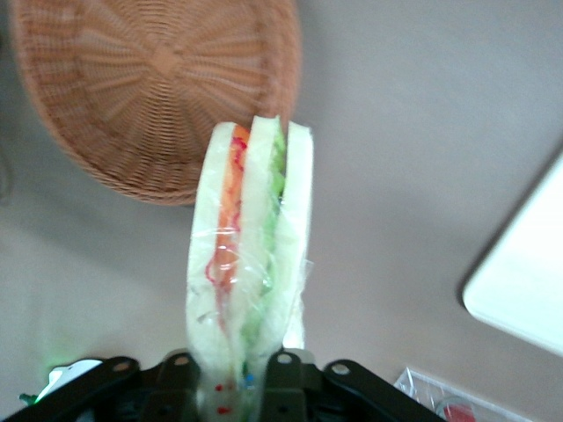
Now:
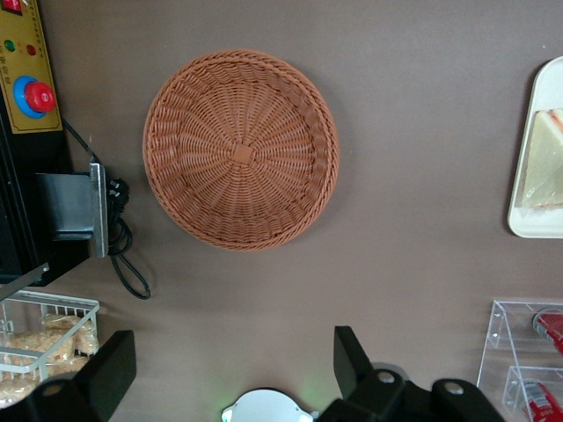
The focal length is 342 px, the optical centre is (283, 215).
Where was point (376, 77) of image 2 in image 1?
[383, 30]
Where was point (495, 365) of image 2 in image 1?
out of view
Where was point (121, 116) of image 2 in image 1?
out of view
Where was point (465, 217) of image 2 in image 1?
[417, 263]
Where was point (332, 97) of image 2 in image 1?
[314, 33]
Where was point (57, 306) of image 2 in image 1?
out of view
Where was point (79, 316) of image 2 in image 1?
out of view
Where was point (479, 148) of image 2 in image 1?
[472, 185]
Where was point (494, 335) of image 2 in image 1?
hidden
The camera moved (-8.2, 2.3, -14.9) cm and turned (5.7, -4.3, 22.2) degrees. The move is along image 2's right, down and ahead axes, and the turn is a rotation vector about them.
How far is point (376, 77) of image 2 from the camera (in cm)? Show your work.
Match in image 1: (383, 30)
Lens distortion: small
Corrected for the turn = (383, 30) rotated by (-5.7, 4.3, -22.2) degrees = (336, 41)
Shift in x = 336 − 376 = -40 px
Pixels from centre = 336 − 283 = 53 px
Depth = (focal length × move right − pixels from centre × move ahead) ÷ shift = (342 × (-8.2) − 53 × (-14.9)) ÷ (-40) = (-2804.4 − (-789.7)) ÷ (-40) = -2014.7 ÷ (-40) = 50.4 cm
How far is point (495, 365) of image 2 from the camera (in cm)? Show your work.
Match in image 1: out of view, so can't triangulate
Depth by eye ≈ 62.6 cm
